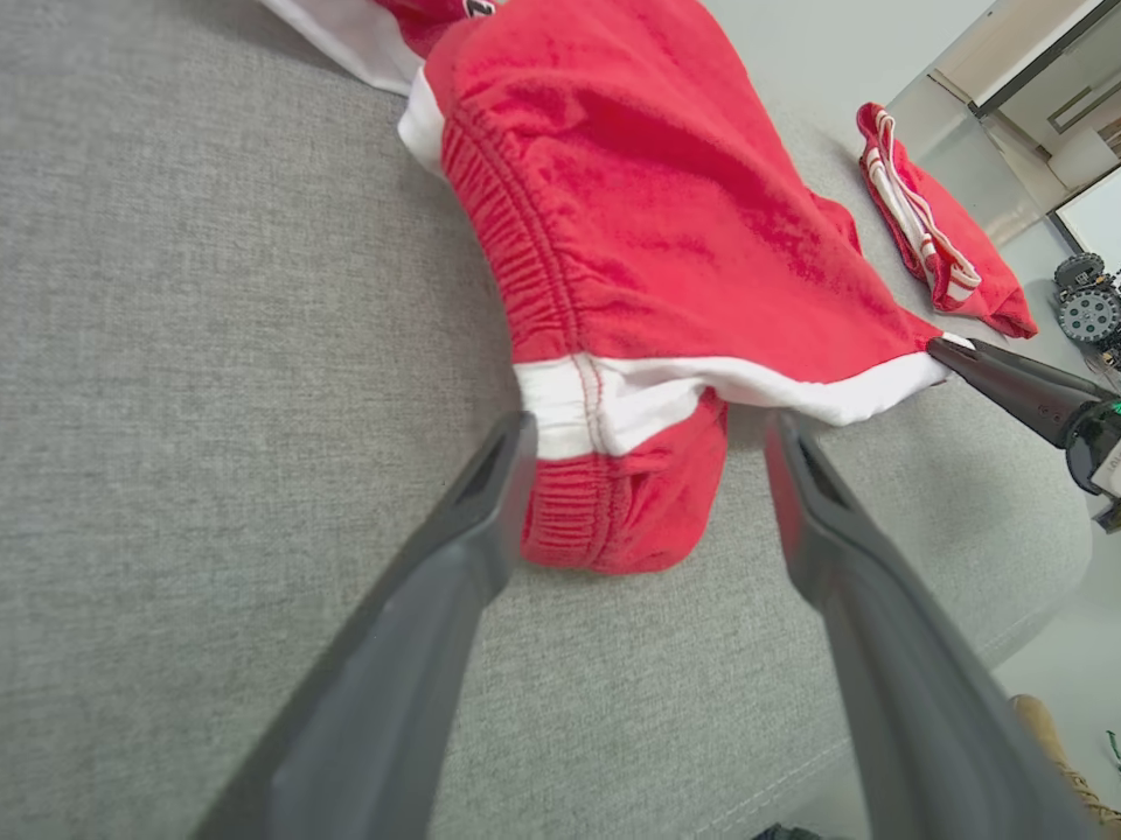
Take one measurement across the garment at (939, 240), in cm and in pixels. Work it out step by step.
True size ~ 22.3 cm
Edges: (857, 123), (1005, 334)
Size in the image = sqrt((1005 - 857)**2 + (334 - 123)**2) = 258 px
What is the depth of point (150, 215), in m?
0.131
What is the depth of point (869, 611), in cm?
6.9
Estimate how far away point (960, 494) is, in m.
0.319
